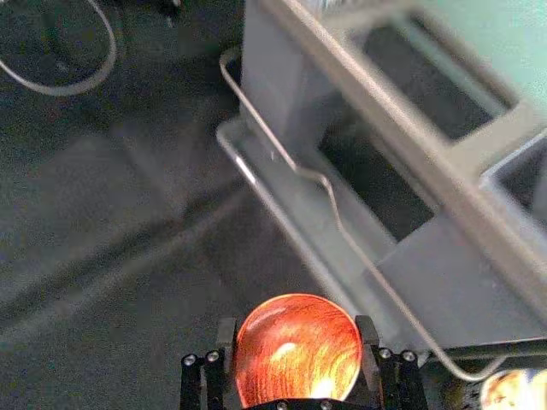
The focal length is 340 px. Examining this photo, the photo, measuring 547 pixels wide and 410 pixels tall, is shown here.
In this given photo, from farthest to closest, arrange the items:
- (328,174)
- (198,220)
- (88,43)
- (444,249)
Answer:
(88,43), (328,174), (198,220), (444,249)

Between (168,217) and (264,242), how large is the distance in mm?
77

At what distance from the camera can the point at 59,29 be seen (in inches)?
12.91

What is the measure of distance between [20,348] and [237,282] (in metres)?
0.140

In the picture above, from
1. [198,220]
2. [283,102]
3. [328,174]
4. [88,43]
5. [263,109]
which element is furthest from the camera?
[88,43]

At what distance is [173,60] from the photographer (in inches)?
13.14

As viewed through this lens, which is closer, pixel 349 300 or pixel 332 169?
pixel 349 300

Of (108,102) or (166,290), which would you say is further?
(108,102)

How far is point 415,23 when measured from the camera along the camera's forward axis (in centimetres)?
15.0

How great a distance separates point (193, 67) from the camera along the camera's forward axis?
1.094ft

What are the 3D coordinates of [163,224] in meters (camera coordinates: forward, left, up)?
(0.257, 0.084, -0.014)

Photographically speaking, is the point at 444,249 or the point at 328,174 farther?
the point at 328,174

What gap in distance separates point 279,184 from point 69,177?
16.6 cm

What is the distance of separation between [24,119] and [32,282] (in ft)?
0.467

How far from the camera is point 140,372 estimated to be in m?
0.211

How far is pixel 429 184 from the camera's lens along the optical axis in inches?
4.92

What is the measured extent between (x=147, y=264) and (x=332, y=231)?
141 millimetres

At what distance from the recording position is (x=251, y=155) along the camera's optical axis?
0.284 meters

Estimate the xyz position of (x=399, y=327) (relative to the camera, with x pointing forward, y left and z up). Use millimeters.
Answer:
(216, -81, -78)

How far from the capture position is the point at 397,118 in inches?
4.87

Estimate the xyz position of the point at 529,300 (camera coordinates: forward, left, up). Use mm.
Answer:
(113, -87, -32)

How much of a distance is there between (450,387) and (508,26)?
61.4cm

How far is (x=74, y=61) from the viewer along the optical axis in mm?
313
